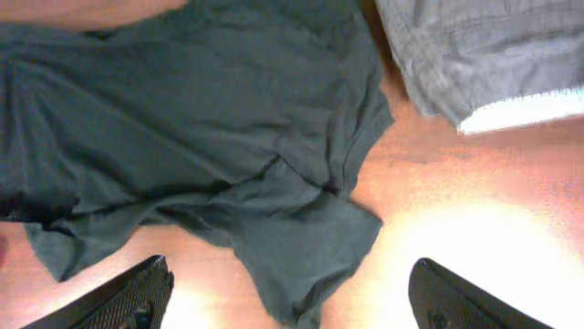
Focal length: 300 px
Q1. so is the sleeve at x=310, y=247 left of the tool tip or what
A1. No.

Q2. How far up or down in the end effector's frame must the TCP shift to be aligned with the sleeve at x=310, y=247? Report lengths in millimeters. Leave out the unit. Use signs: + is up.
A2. -196

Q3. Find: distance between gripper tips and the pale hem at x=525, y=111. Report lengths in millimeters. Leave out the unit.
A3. 371

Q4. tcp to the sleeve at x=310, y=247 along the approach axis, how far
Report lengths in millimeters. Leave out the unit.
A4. 244

